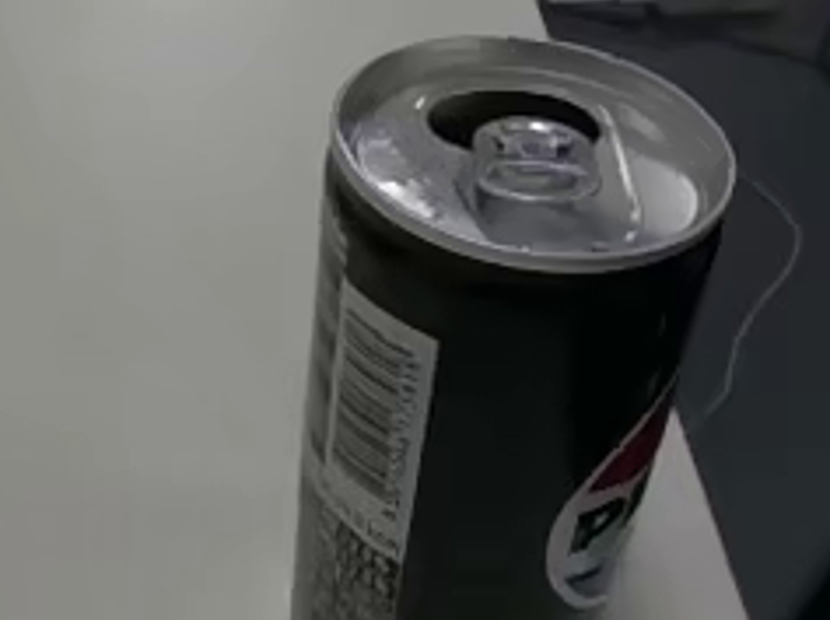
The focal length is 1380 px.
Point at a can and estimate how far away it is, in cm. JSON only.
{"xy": [506, 288], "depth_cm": 16.0}
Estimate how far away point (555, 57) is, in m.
0.196
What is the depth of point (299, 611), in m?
0.221
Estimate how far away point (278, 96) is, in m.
0.378
